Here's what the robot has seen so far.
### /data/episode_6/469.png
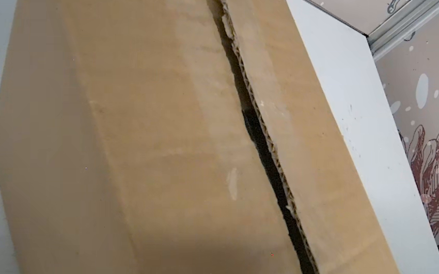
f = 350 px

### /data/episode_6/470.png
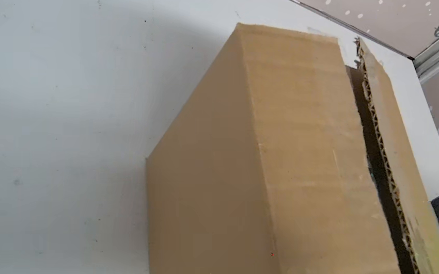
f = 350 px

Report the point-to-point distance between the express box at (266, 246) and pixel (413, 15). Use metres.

Around 0.666 m, point to point.

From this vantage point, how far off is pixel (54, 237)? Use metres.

That's 0.259 m.

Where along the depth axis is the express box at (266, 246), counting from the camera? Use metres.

Close to 0.145 m.

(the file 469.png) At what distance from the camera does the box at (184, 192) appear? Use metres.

0.122 m.

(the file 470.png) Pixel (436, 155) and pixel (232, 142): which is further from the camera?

Pixel (436, 155).

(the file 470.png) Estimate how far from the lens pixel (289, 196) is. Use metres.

It's roughly 0.155 m from the lens.

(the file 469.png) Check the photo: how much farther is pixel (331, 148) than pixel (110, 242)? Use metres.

Close to 0.061 m.

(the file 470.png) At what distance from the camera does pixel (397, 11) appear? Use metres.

About 0.633 m.

